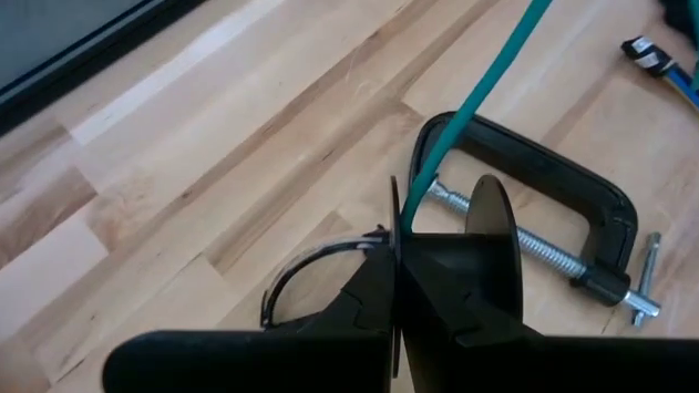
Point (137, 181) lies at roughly 259 mm from the camera.
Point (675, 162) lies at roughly 258 mm from the camera.
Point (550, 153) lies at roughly 251 mm from the camera.
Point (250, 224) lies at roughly 245 mm from the camera.
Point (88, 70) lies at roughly 295 mm from the camera.
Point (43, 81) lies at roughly 283 mm from the camera.
